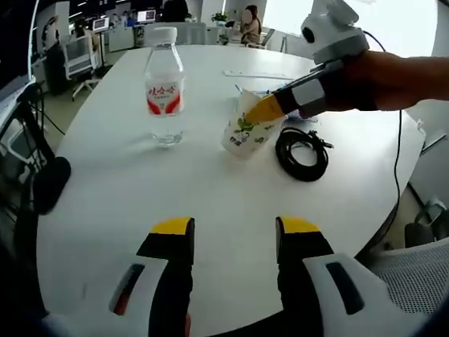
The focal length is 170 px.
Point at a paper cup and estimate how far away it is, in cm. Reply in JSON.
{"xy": [243, 137], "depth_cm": 21.5}
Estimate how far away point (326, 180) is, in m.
0.251
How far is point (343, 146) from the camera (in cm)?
33.4
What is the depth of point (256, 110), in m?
0.186
